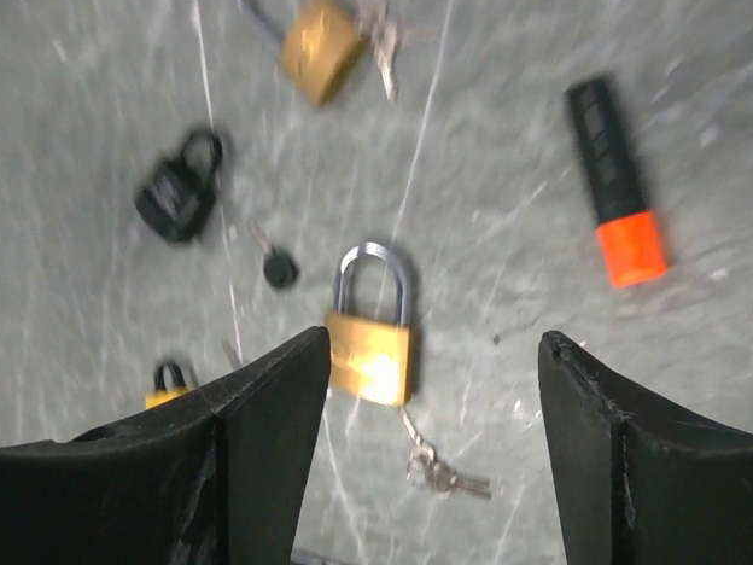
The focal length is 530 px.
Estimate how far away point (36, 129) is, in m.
0.497
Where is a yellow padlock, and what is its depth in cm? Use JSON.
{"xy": [372, 342], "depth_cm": 33.5}
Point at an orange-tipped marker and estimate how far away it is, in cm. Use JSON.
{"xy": [628, 227], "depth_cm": 25.8}
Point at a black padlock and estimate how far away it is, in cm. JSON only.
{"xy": [176, 197], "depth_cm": 38.4}
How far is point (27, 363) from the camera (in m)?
0.560
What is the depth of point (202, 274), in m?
0.420
